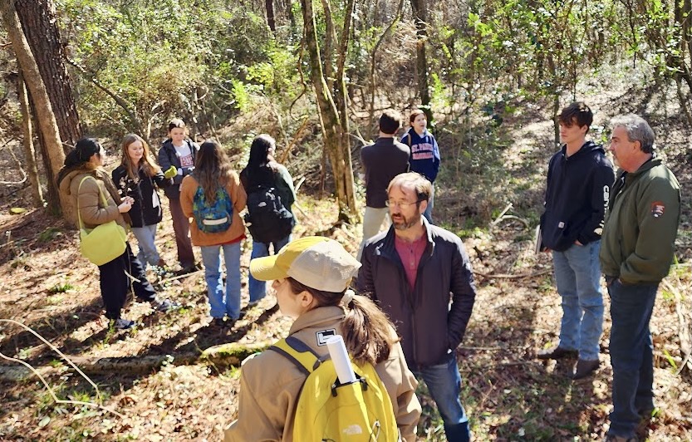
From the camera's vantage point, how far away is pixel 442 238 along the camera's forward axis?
2992 millimetres

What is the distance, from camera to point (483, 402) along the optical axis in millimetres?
4223

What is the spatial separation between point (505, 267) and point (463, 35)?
739 centimetres

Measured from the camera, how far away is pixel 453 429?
10.3 feet

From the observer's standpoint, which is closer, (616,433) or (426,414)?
(616,433)

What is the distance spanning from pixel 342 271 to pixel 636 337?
2.34 metres

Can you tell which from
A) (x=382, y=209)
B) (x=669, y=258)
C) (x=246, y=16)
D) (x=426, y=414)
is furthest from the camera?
(x=246, y=16)

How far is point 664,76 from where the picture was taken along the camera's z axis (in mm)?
9586

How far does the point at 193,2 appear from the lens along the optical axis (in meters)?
15.7

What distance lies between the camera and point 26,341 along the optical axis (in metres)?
5.15

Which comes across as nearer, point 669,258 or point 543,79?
point 669,258

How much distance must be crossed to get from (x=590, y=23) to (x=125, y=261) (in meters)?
8.64

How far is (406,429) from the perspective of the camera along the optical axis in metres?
2.08

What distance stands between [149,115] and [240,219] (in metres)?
7.90

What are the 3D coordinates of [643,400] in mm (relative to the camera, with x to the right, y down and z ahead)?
(2026, 1225, 3707)

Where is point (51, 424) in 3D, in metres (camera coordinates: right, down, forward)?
(-2.13, 1.47, 3.93)

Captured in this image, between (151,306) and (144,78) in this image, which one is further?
(144,78)

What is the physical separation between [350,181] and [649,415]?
495cm

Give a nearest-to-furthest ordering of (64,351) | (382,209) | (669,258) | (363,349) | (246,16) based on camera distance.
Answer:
(363,349)
(669,258)
(64,351)
(382,209)
(246,16)

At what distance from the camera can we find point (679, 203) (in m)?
3.11

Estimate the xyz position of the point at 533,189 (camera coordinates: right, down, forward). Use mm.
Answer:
(3375, -575, 9781)

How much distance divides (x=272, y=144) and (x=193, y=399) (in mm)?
2320

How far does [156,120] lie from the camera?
13375mm
